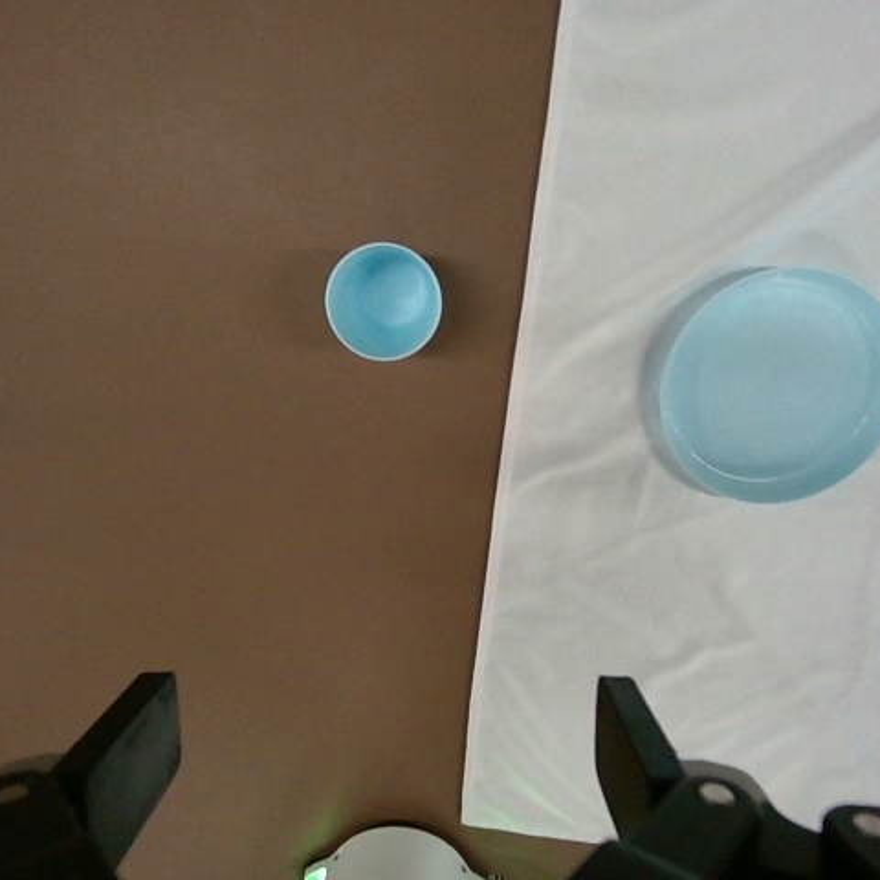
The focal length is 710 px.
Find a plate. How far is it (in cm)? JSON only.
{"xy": [785, 367], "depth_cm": 54.1}
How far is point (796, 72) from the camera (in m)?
0.489
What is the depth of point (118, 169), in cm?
51.8
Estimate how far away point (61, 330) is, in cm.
55.3
